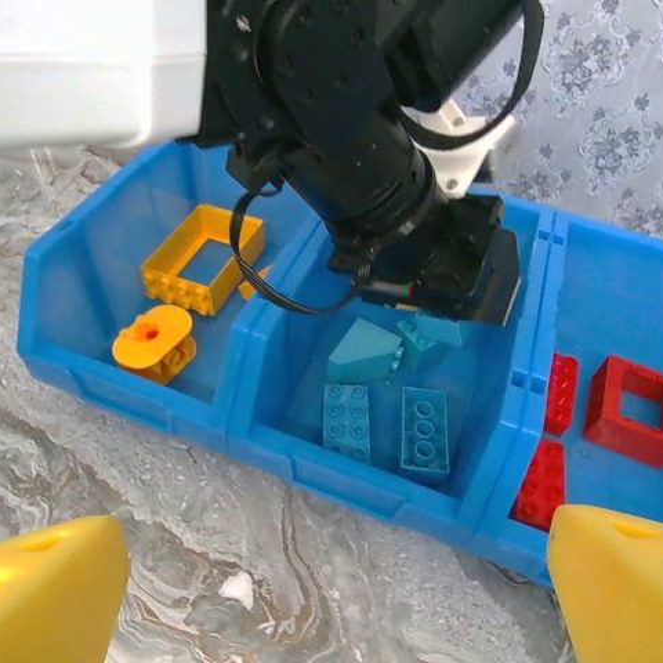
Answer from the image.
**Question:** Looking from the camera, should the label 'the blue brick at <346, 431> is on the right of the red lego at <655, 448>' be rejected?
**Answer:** yes

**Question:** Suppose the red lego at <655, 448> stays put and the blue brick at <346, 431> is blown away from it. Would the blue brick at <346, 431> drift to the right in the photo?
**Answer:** no

